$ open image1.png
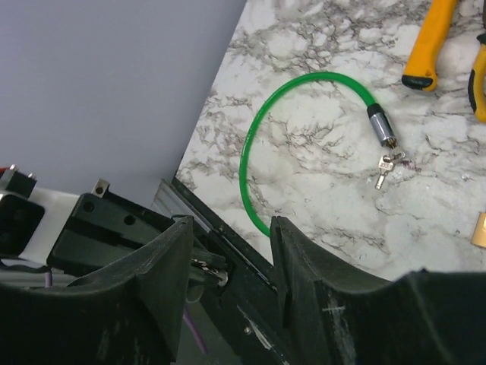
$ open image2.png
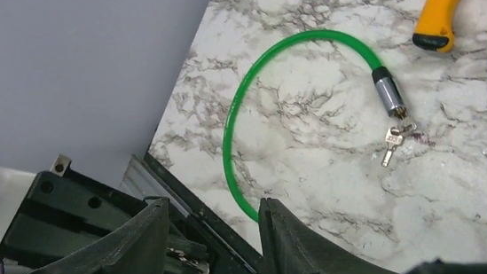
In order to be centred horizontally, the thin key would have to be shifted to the left.
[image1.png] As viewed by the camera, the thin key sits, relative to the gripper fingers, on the right.
